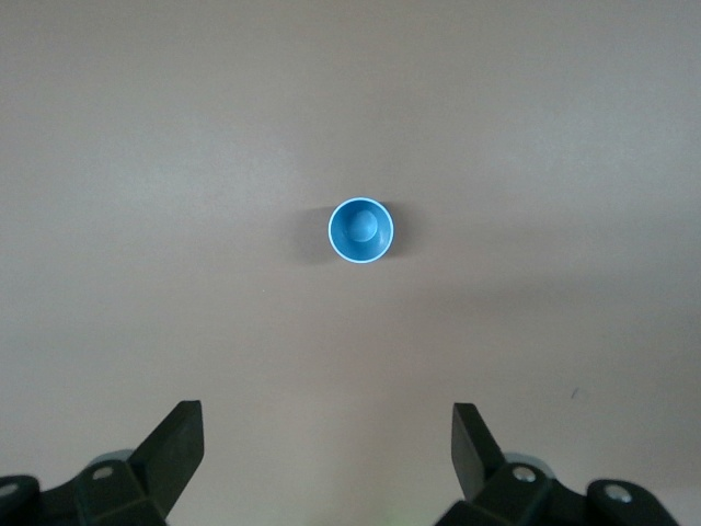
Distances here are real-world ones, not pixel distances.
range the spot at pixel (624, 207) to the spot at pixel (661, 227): 6.2 centimetres.
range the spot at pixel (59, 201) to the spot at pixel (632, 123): 81.8 centimetres.
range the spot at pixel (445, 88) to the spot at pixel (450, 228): 19.2 centimetres.
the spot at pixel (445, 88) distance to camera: 57.9 centimetres.
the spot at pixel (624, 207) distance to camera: 60.1 centimetres.
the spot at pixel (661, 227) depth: 60.5 centimetres.
